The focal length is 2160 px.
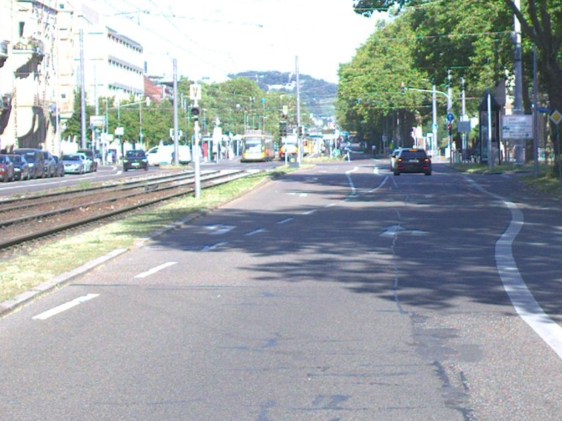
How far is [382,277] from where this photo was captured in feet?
82.8

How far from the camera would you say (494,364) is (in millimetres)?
15234

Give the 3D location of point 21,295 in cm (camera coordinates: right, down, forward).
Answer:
(-251, 82, 2107)

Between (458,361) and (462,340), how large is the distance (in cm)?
192

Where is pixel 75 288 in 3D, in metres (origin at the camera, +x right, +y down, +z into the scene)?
(-2.15, 0.81, 22.80)

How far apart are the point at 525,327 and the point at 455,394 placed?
17.1ft

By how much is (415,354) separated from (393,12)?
195 feet

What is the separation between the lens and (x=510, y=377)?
47.3 feet

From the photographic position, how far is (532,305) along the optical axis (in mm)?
20901

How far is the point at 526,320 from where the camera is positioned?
19385 mm

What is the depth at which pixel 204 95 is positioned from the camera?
6201 centimetres

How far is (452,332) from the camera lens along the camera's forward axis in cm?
1805

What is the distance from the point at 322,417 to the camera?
12.3m

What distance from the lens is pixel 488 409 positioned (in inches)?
501

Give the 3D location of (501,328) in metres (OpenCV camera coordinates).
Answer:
(1.88, 1.01, 18.39)
